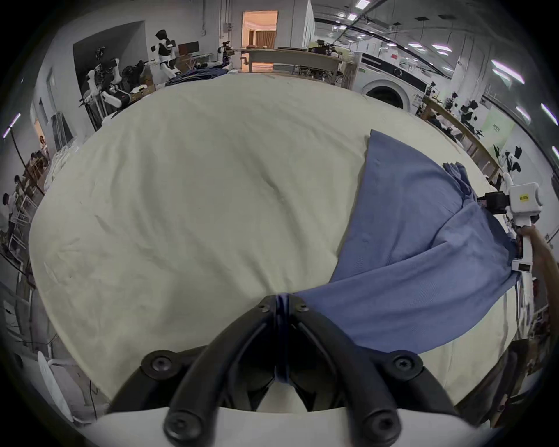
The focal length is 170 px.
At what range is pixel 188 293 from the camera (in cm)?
10.2

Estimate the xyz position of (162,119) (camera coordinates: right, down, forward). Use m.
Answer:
(-0.256, -0.229, 0.253)

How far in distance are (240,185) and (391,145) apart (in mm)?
299

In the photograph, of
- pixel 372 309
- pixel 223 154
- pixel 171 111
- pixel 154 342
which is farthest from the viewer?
pixel 171 111

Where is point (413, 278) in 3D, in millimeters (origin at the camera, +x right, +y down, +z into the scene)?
(153, 62, 142)

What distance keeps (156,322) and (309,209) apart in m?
0.161

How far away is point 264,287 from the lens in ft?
0.363

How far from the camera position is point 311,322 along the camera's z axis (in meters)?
0.090

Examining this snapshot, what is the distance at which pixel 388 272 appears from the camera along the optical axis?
0.143 meters

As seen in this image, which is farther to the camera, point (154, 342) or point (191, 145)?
point (191, 145)

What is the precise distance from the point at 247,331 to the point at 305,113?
356 millimetres

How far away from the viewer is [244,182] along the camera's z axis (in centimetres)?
16.1

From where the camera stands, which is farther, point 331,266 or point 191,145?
point 191,145

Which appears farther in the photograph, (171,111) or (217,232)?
(171,111)

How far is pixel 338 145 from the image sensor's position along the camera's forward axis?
21.9 centimetres

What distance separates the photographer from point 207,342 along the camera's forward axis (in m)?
0.087

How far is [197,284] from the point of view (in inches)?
4.19

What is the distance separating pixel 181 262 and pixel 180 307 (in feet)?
0.114

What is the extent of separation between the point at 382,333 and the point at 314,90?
65.6cm

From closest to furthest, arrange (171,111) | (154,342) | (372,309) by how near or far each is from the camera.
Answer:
(154,342) → (372,309) → (171,111)

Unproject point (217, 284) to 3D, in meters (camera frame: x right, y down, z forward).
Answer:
(-0.045, 0.043, 0.108)

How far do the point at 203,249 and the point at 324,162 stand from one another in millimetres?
165

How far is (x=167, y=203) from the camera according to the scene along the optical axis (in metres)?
0.141
